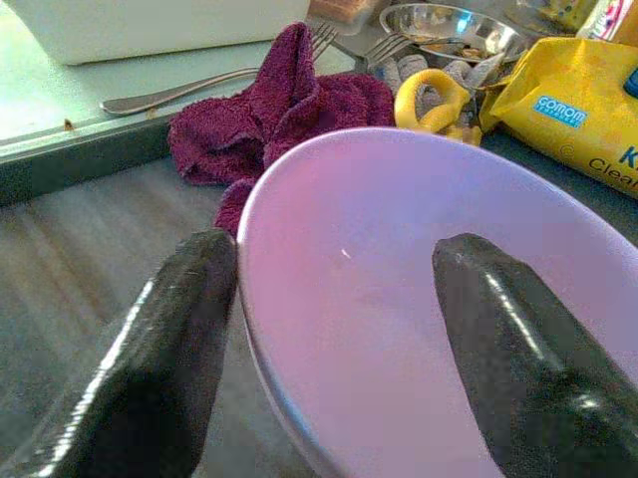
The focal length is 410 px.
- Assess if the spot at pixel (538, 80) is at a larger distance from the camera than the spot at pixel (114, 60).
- nope
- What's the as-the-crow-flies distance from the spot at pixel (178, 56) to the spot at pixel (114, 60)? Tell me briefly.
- Close to 1.7 in.
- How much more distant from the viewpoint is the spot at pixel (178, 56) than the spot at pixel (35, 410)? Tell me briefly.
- 5.9 in, approximately.
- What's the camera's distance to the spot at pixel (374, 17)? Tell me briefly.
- Roughly 15.1 in.
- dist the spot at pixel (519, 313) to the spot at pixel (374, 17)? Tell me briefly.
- I get 15.3 in.
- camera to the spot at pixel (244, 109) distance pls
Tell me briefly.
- That's 8.7 in.
